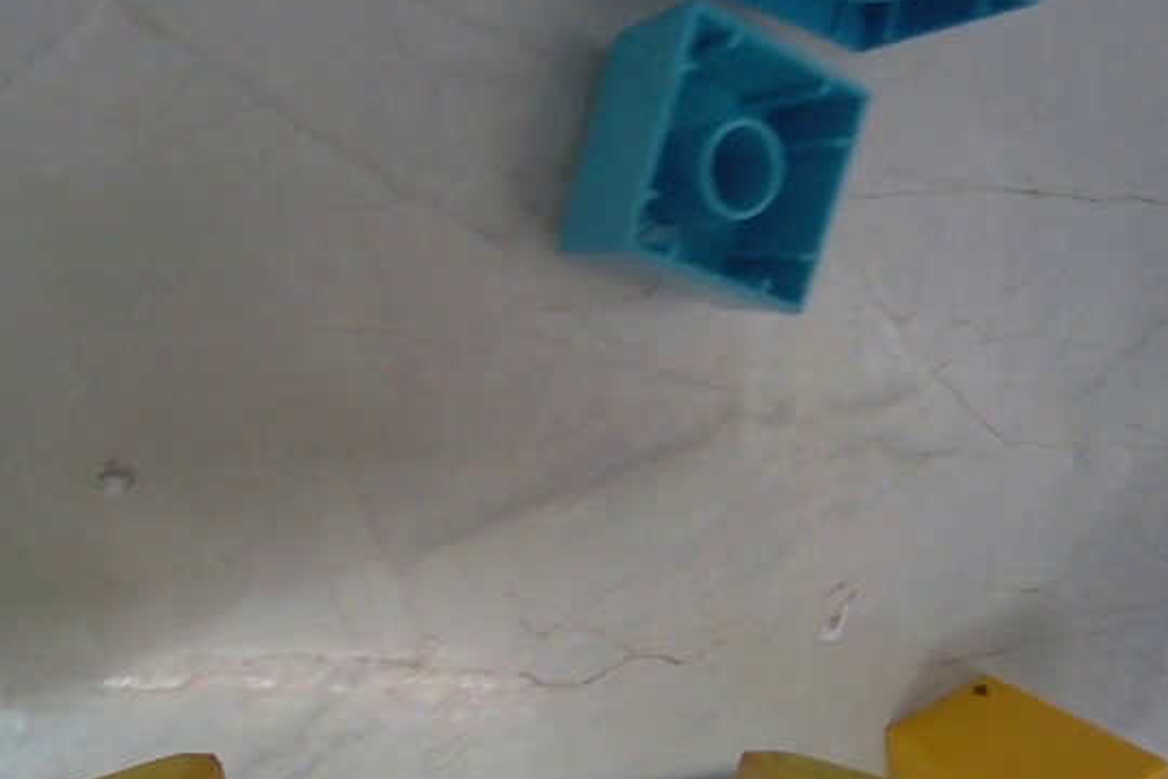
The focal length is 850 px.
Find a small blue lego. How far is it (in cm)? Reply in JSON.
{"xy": [861, 1], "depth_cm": 12.2}
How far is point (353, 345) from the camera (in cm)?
12.1
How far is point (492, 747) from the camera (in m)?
0.146
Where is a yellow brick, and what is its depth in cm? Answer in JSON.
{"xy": [991, 745], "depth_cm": 17.3}
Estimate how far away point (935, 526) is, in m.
0.175
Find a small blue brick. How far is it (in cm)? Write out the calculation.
Pixel: (723, 135)
Edges: (593, 114), (840, 192)
Span in pixels = sqrt((840 - 593)**2 + (192 - 114)**2) = 259 px
Physical span ~ 3.6 cm
Depth = focal length * physical span / span in pixels = 850 * 3.6 / 259 = 11.8 cm
